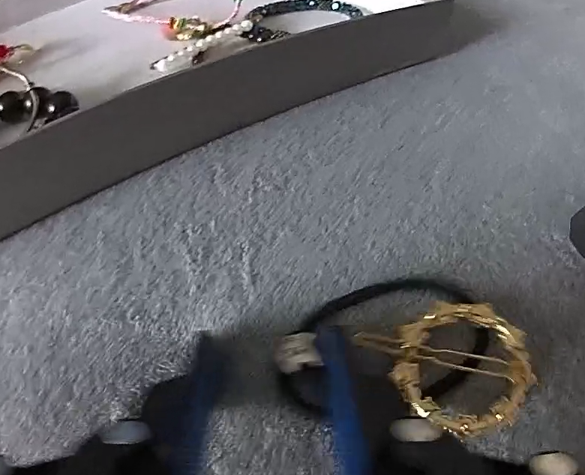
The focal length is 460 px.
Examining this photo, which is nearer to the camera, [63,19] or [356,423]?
[356,423]

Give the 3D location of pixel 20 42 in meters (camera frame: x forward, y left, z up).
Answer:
(0.224, 0.162, 0.117)

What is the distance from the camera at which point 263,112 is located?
0.589 ft

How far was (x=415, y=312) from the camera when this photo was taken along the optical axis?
13.3 cm

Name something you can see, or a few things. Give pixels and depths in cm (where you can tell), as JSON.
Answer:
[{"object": "grey tray", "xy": [139, 156], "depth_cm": 15.3}, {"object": "dark beaded bangle", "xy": [307, 4]}, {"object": "gold wreath-shaped hair clip", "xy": [467, 374], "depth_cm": 11.9}, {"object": "black hair tie", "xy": [392, 296]}]

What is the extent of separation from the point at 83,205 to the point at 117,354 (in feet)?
0.195

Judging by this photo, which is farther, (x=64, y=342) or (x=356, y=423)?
(x=64, y=342)

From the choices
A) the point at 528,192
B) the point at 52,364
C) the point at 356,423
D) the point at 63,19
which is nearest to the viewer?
the point at 356,423

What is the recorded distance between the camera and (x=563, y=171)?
180 mm

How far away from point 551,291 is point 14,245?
0.602ft

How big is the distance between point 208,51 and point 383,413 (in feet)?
0.621

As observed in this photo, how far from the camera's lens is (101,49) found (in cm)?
21.6

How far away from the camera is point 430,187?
6.56 inches

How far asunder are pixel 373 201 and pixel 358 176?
1.3 centimetres

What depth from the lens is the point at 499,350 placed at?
123 millimetres

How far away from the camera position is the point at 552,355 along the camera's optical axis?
0.408 feet

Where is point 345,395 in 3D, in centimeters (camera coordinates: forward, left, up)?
(9.3, -1.1, -3.3)

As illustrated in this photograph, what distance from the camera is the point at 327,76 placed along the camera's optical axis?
0.613 ft
